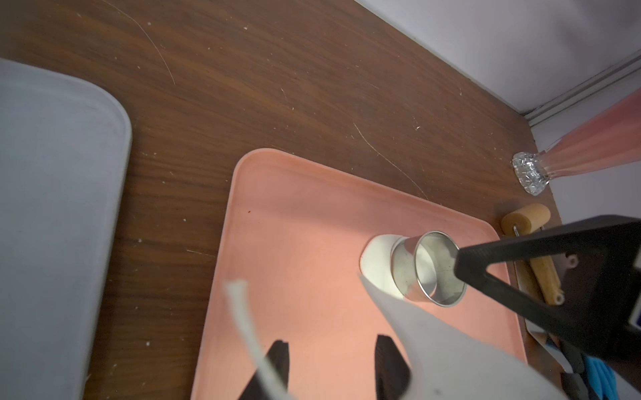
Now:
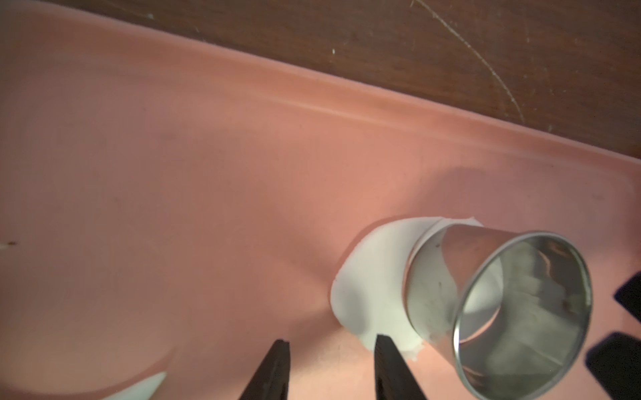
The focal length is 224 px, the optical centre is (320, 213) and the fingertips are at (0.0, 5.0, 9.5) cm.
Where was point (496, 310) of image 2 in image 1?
[435, 284]
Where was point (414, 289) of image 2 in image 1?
[396, 265]
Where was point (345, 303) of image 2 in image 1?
[365, 269]
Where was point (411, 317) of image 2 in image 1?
[395, 281]
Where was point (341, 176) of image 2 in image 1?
[359, 214]
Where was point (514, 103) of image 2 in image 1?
[423, 193]
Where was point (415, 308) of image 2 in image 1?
[397, 275]
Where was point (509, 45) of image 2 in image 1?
[416, 171]
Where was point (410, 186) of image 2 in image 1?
[386, 221]
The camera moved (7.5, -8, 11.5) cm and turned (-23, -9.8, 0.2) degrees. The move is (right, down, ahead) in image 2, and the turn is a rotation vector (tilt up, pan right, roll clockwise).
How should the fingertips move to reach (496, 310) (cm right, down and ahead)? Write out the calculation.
Match in image 1: (435, 284)
Lens distortion: small
Corrected for the turn = (435, 284) rotated by (23, 9.8, -0.2) degrees = (482, 194)
Disparity in y = 194 - 310 = -116 px
Pixels from centre = 194 - 213 = -19 px
Depth = (focal length · move down - pixels from centre · move ahead) / disparity = (224 · (-8) - (-19) · 11.5) / (-116) = (-1792 - (-218.5)) / (-116) = -1573.5 / (-116) = 13.6 cm
Right of the camera ≈ 10.7 cm
Down from the camera ≈ 5.4 cm
Offset = (right, down, depth) - fingertips = (10.7, 5.4, 13.6) - (0.0, 5.0, 9.5) = (10.7, 0.4, 4.1) cm
If I closed now, would that point be between the fingertips? no
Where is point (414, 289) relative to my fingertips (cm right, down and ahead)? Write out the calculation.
Match in image 1: (396, 265)
Lens distortion: small
Corrected for the turn = (396, 265) rotated by (23, 9.8, -0.2) degrees = (441, 174)
Disparity in y = 174 - 289 = -115 px
Pixels from centre = 174 - 213 = -39 px
Depth = (focal length · move down - pixels from centre · move ahead) / disparity = (224 · (-8) - (-39) · 11.5) / (-115) = (-1792 - (-448.5)) / (-115) = -1343.5 / (-115) = 11.7 cm
Right of the camera ≈ 4.9 cm
Down from the camera ≈ 3.7 cm
Offset = (right, down, depth) - fingertips = (4.9, 3.7, 11.7) - (0.0, 5.0, 9.5) = (4.9, -1.3, 2.2) cm
If I closed now, would that point be between the fingertips? no
